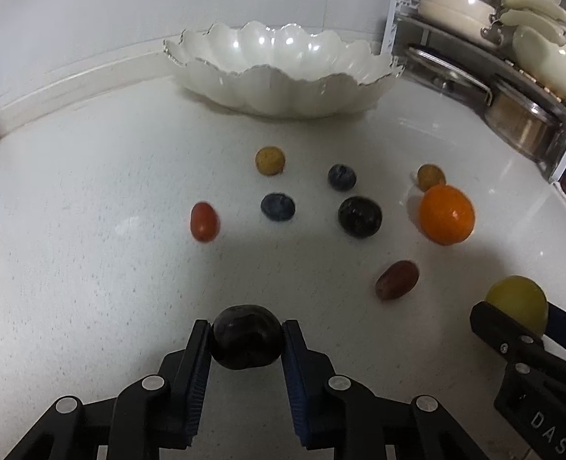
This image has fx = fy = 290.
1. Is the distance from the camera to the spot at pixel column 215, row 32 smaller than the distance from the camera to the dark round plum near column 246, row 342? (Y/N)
N.
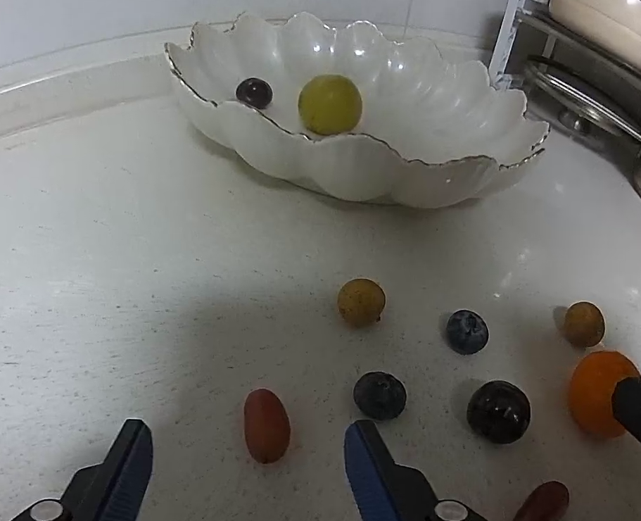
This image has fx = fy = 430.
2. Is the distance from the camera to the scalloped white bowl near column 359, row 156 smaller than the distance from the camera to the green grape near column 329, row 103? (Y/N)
Y.
